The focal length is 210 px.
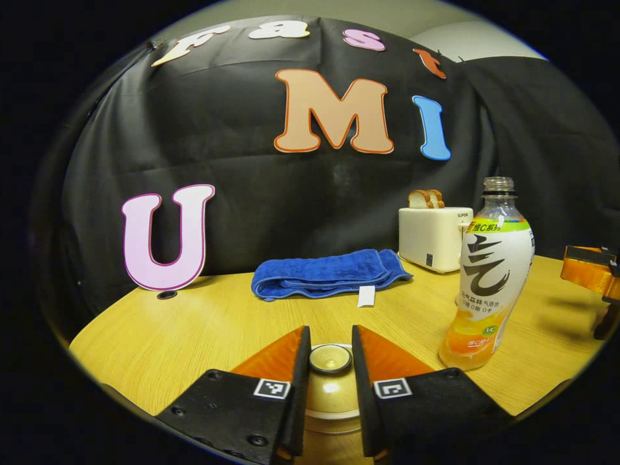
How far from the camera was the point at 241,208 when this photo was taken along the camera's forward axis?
1.807ft

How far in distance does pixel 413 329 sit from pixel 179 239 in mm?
616

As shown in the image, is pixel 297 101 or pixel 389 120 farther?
pixel 389 120

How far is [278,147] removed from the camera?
50.0cm

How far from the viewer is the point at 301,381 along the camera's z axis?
0.075 metres

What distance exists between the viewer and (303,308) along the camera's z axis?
358 mm

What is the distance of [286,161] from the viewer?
0.535 meters

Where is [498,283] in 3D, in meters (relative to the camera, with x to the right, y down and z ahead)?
(0.138, 0.043, 0.101)

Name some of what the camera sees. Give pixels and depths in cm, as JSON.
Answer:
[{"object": "bottle", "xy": [491, 278], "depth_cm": 10.5}]

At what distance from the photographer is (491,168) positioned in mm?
639

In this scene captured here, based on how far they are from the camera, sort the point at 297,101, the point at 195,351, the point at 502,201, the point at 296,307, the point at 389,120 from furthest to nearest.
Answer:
the point at 389,120 > the point at 297,101 > the point at 296,307 > the point at 195,351 > the point at 502,201

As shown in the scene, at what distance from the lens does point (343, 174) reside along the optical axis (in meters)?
0.574

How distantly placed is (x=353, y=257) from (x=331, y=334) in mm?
317

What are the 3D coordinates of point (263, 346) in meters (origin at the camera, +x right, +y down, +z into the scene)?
(-0.068, 0.177, 0.241)

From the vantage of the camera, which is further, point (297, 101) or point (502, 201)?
point (297, 101)

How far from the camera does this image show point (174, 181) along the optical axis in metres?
0.491

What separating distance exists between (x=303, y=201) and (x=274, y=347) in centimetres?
50.0

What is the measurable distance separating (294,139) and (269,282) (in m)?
0.408
